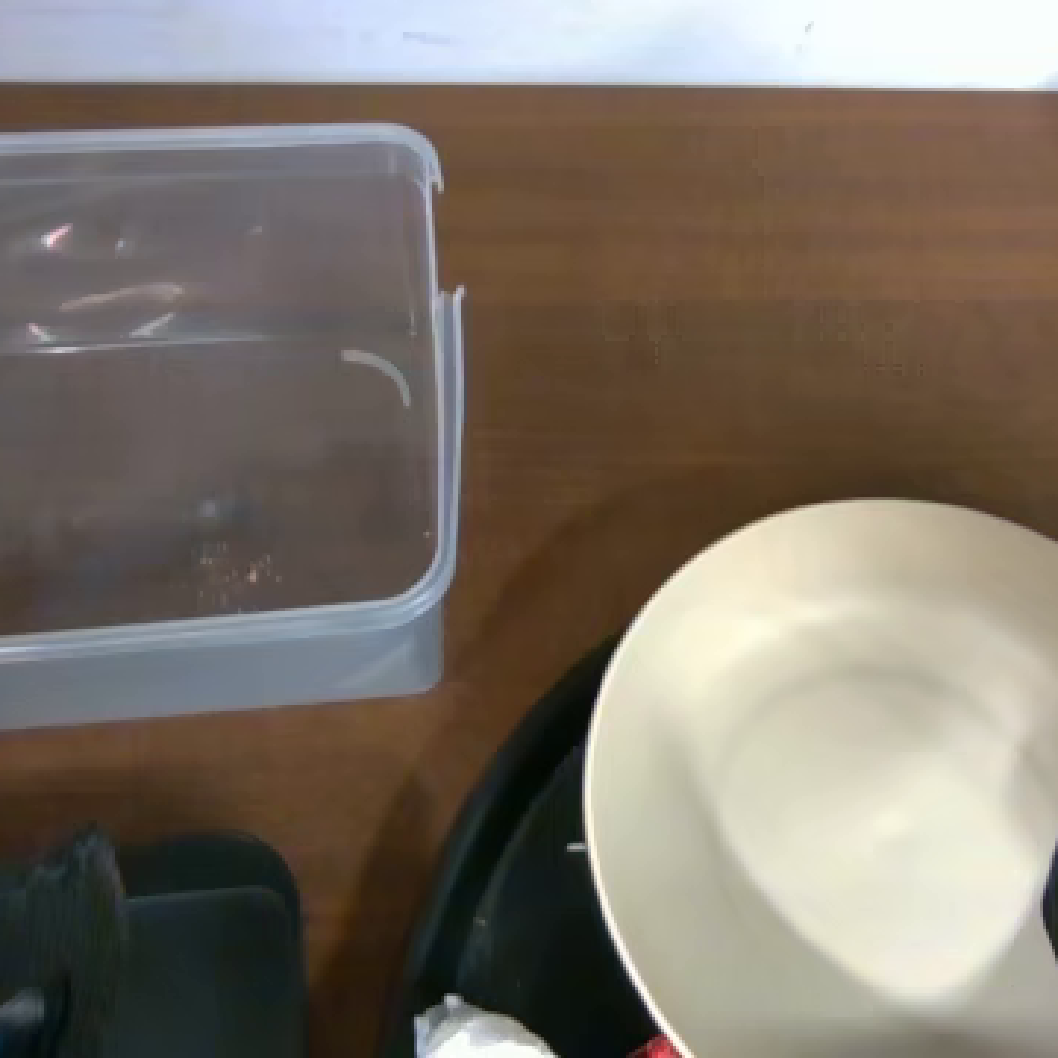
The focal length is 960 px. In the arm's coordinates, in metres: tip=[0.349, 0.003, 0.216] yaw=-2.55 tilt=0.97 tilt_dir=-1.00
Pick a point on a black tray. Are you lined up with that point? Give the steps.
Black tray: pixel (509, 944)
Where the gripper would land if lowered vertically: (561, 1006)
Offset right in the picture ≈ -0.016 m
Offset up in the picture ≈ 0.017 m
Picture right, in the arm's axes = (cos(yaw), sin(yaw)) = (cos(-2.55), sin(-2.55)) = (-0.830, -0.558)
Picture up, in the arm's axes = (-sin(yaw), cos(yaw)) = (0.558, -0.830)
Move = offset right * picture right + offset up * picture up = -0.016 * (-0.830, -0.558) + 0.017 * (0.558, -0.830) = (0.023, -0.005) m
Target = tip + move = (0.349, 0.003) + (0.023, -0.005) = (0.372, -0.002) m
Length of the move = sqrt(0.023^2 + (-0.005)^2) = 0.024 m
Lined up (within 0.02 m)? 0.024 >= 0.02, so no
